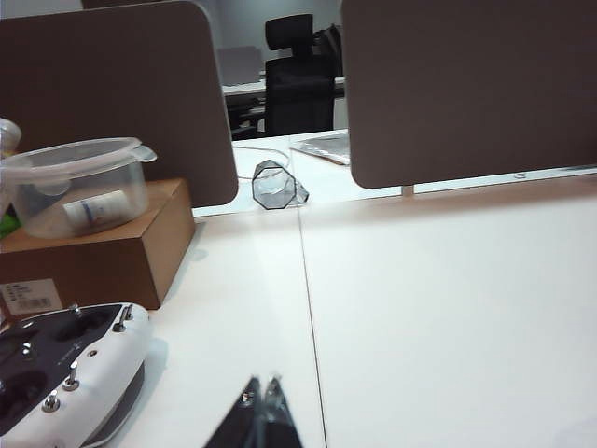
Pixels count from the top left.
point 340,246 vs point 352,372, which is further away Answer: point 340,246
What depth would a depth sensor at the camera report for point 542,266? Answer in cm. Round it. Answer: 50
In terms of depth, which comes first from the camera: point 542,281 or point 40,342? Answer: point 40,342
Quick check: how far is point 40,342 from point 340,246? Answer in cm. Round it. Answer: 37
depth of point 123,387
Answer in cm. Round it. Answer: 34
depth from camera for point 571,406
Answer in cm. Round it. Answer: 31
